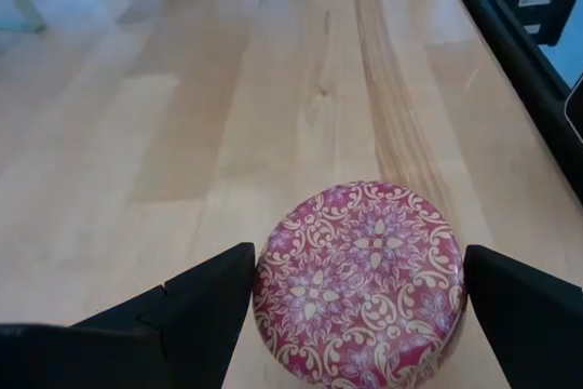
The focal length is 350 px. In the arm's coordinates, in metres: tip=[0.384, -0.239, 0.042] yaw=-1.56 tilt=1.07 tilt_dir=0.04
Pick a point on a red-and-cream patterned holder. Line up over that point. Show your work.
Red-and-cream patterned holder: pixel (357, 283)
Going straight down, the gripper lands at: (358, 259)
Error right in the picture ~ -0.001 m
Error up in the picture ~ -0.012 m
Picture right, in the arm's axes = (cos(yaw), sin(yaw)) = (cos(-1.56), sin(-1.56)) = (0.011, -1.000)
Picture up, in the arm's axes = (-sin(yaw), cos(yaw)) = (1.000, 0.011)
Move = error right * picture right + error up * picture up = -0.001 * (0.011, -1.000) + (-0.012) * (1.000, 0.011) = (-0.012, 0.001) m
Goal = tip + move = (0.384, -0.239) + (-0.012, 0.001) = (0.372, -0.238) m
Distance to move = sqrt((-0.012)**2 + 0.001**2) = 0.012 m
Lined up before moving (within 0.02 m)? 0.012 < 0.02, so yes
